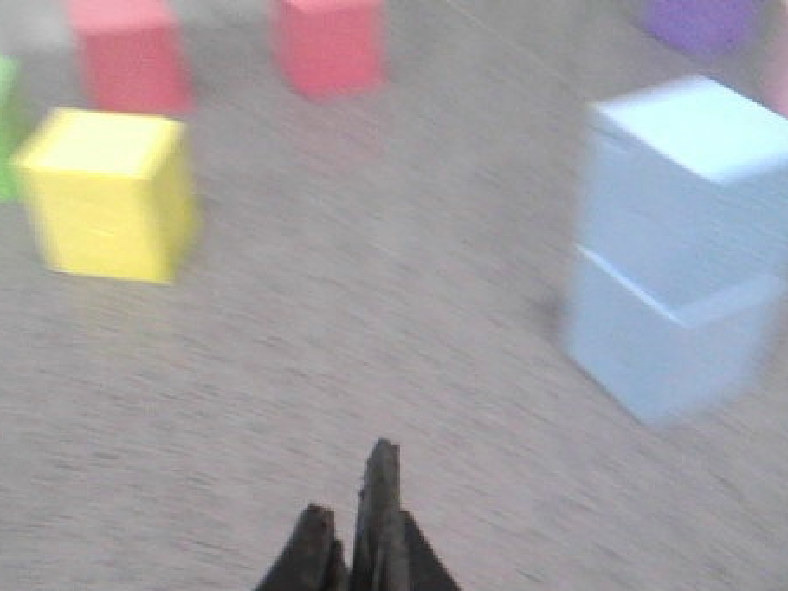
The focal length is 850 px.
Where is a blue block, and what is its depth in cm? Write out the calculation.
Pixel: (669, 363)
Edges: (564, 330), (764, 356)
Size in pixels = √((764 − 564)² + (356 − 330)²) = 202 px
Actual size ≈ 8.7 cm
Depth = focal length × actual size / size in pixels = 850 × 8.7 / 202 = 36.6 cm
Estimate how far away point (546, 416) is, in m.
0.376
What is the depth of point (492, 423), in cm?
37.3
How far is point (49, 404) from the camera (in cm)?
38.1
